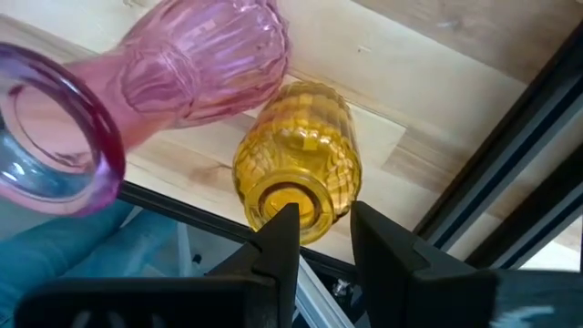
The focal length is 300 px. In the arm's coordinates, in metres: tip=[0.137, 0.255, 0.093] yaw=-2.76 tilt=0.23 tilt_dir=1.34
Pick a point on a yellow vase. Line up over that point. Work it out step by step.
Yellow vase: pixel (296, 173)
Going straight down, the gripper lands at: (327, 200)
Gap right in the picture ~ -0.012 m
Gap up in the picture ~ 0.010 m
Picture right, in the arm's axes = (cos(yaw), sin(yaw)) = (cos(-2.76), sin(-2.76)) = (-0.928, -0.372)
Picture up, in the arm's axes = (-sin(yaw), cos(yaw)) = (0.372, -0.928)
Move = gap right * picture right + gap up * picture up = -0.012 * (-0.928, -0.372) + 0.010 * (0.372, -0.928) = (0.015, -0.005) m
New position = tip + move = (0.137, 0.255) + (0.015, -0.005) = (0.152, 0.250) m
Distance to move = sqrt(0.015**2 + (-0.005)**2) = 0.016 m
Already lined up (within 0.02 m)? 0.016 < 0.02, so yes
